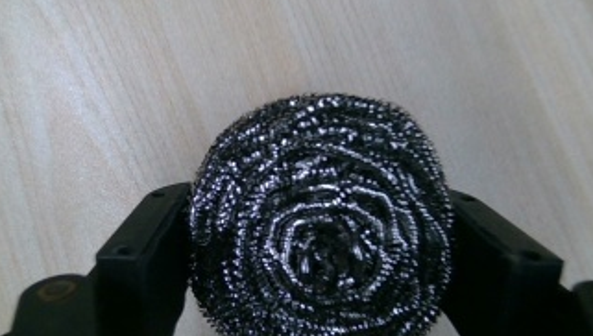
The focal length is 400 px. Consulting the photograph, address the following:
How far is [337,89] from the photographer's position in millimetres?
115

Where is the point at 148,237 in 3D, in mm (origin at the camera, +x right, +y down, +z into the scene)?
(-26, 12, 68)

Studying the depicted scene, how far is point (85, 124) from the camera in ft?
0.36

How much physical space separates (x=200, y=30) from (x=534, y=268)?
97 mm

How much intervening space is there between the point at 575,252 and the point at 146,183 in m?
0.12

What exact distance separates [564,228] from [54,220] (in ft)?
0.47

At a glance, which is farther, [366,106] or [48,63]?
[48,63]

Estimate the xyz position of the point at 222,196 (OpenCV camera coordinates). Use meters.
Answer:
(-0.013, 0.005, 0.072)

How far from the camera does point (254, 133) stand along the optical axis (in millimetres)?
72

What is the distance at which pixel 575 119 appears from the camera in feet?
0.40

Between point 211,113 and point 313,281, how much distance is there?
0.199 ft

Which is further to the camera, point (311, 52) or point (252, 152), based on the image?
point (311, 52)

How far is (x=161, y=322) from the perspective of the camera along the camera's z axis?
0.226 feet

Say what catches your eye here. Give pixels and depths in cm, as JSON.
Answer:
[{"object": "steel wool scourer", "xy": [320, 237], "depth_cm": 7.0}]

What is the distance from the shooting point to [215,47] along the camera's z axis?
4.43 inches

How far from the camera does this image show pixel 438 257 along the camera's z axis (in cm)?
7.3

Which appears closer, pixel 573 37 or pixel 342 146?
pixel 342 146

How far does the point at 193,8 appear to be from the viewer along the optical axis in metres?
0.11
